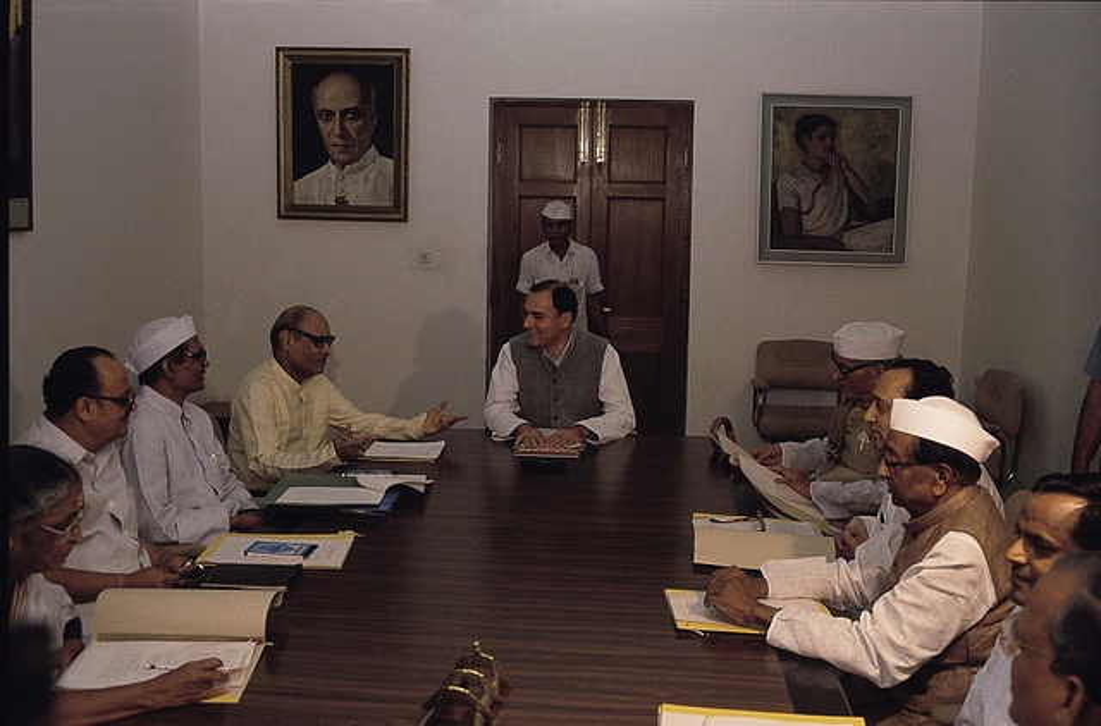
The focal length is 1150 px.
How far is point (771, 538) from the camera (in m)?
2.668
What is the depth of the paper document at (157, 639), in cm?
199.0
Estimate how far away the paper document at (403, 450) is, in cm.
380.3
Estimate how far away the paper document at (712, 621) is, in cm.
224.4
